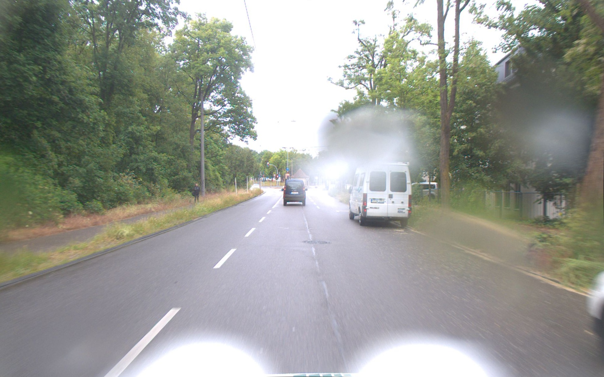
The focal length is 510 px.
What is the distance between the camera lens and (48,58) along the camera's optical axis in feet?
68.0

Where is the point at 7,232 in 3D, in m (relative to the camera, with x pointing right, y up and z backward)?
(-9.17, -1.36, -15.54)

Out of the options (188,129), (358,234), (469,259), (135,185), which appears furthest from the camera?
(188,129)

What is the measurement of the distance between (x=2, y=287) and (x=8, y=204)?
12.4 metres

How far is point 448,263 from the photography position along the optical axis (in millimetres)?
10668

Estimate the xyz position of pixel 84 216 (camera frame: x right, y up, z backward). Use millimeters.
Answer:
(-10260, -1376, -23409)

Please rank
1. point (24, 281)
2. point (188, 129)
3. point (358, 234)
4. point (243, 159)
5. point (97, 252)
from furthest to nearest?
point (188, 129), point (243, 159), point (358, 234), point (97, 252), point (24, 281)

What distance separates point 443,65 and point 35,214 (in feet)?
50.7

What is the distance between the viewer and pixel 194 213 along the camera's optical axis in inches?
1008

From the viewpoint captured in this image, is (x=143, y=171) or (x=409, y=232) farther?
(x=143, y=171)

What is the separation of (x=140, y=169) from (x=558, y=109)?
3117 centimetres

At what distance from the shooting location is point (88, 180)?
28.4 m

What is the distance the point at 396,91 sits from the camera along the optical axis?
94.2 feet

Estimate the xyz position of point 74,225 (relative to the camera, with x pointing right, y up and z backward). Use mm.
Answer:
(-9486, -1569, -20704)

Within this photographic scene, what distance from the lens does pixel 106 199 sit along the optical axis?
29009 mm

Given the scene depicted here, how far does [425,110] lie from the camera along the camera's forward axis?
26.0 meters

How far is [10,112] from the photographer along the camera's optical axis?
21919mm

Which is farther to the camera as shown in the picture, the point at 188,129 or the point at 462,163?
the point at 188,129

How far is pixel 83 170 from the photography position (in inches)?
1093

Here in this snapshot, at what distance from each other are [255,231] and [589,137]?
11.7 metres

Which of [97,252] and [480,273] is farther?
[97,252]

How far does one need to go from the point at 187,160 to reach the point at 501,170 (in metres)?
36.2

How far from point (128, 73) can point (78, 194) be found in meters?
8.65
